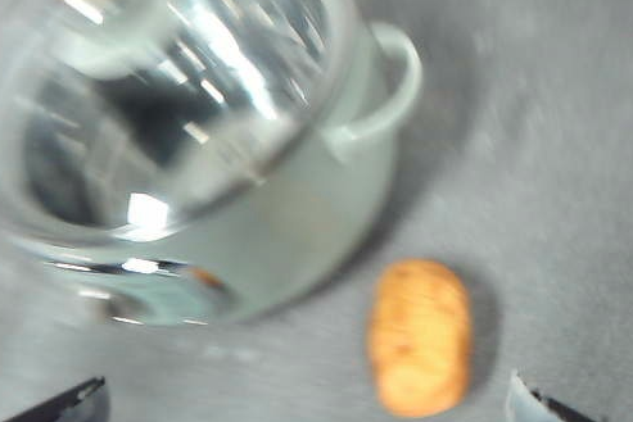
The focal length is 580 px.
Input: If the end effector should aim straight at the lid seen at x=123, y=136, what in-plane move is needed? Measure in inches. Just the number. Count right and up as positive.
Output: (-5.5, 0.8)
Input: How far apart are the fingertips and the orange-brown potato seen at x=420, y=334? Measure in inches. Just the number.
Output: 7.1
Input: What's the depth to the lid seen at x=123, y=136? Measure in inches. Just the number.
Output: 16.3
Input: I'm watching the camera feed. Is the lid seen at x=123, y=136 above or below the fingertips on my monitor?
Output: above
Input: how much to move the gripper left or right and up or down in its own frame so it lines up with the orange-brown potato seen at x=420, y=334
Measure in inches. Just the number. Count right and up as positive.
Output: (2.1, -2.5)
